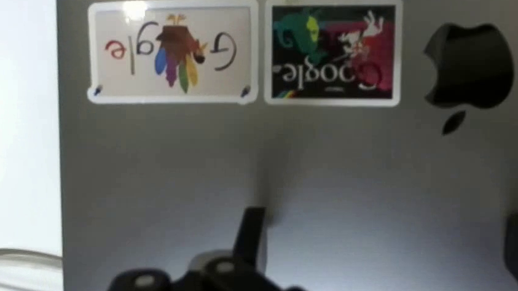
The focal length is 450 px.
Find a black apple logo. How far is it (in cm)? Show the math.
Pixel: (472, 65)
Endpoints: (435, 66), (514, 66)
Size in the image = 514 - 435 = 79 px
Real size ≈ 2.6 cm
Depth = focal length · real size / size in the image = 450 · 2.6 / 79 = 14.8 cm
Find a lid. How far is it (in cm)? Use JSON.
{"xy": [364, 161], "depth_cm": 16.3}
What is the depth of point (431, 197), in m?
0.16
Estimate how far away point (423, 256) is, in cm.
16.5
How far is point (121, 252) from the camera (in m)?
0.18
